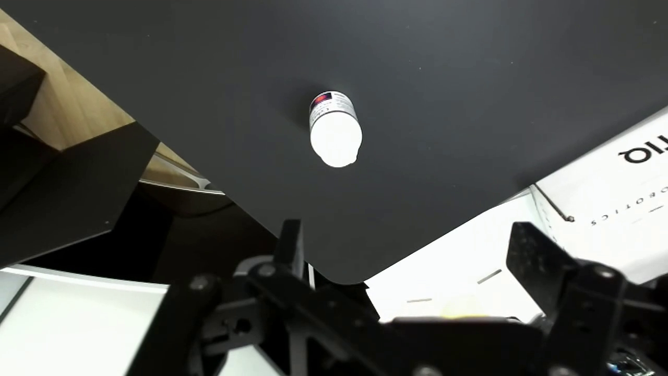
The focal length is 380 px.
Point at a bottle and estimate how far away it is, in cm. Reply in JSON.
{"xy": [335, 131], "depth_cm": 40.0}
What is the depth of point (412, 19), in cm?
42.3
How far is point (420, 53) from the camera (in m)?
0.45
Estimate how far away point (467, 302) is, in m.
0.72
